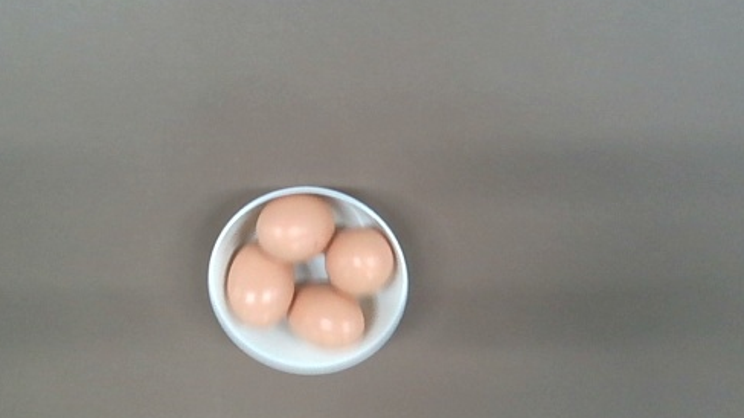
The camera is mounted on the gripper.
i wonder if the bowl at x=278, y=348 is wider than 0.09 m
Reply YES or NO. YES
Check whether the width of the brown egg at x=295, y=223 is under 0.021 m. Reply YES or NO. NO
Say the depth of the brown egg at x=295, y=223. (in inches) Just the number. 13.4
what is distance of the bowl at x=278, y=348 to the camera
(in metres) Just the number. 0.382
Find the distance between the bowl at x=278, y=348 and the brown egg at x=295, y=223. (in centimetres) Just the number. 8.8
